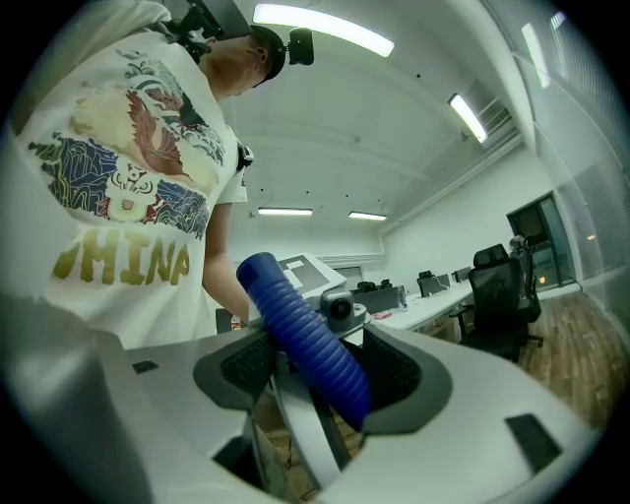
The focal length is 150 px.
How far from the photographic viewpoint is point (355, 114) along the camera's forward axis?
2.04 metres

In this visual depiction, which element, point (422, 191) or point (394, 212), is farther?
point (394, 212)

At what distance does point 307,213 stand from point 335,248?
70.85 inches

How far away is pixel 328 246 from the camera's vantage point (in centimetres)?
488.3

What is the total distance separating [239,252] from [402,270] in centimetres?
529.7

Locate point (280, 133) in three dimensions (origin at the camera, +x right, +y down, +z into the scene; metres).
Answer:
(-0.683, -2.075, 2.266)

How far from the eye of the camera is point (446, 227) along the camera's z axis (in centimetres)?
326.2

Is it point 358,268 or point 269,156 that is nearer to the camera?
point 269,156

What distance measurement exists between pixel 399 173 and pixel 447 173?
1433 mm

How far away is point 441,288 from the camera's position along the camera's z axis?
190.5 centimetres

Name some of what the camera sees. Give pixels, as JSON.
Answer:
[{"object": "blue ribbed grip", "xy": [305, 339]}]

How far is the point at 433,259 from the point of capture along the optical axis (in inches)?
142.52

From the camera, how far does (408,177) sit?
11.312 feet

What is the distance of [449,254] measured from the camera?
10.448 ft

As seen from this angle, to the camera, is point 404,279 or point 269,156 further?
point 404,279

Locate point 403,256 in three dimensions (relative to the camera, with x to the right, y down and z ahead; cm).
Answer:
(296.0, 33.7, 467.1)

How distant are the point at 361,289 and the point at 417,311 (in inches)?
98.89

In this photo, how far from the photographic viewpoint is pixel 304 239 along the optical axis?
4.69 m
